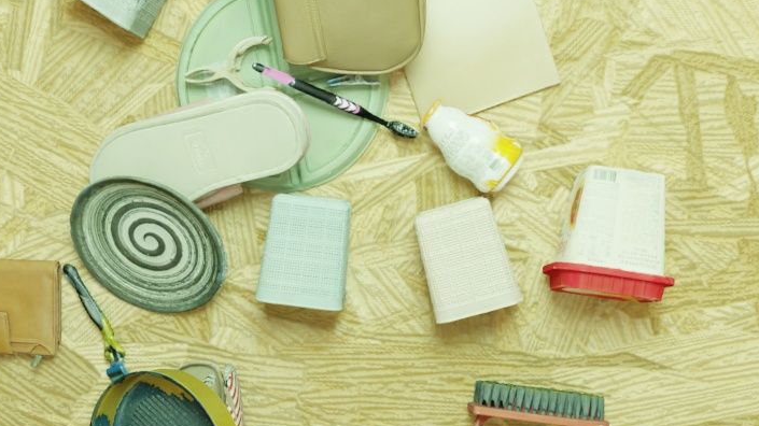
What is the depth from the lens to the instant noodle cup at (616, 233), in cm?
99.0
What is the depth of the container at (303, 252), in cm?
103.1
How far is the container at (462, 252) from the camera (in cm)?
101.5
